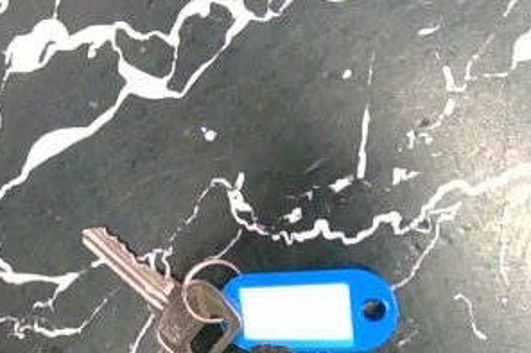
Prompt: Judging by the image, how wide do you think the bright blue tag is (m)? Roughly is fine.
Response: 0.02

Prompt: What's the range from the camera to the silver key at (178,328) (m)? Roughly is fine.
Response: 0.20

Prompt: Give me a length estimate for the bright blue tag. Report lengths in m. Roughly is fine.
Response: 0.04

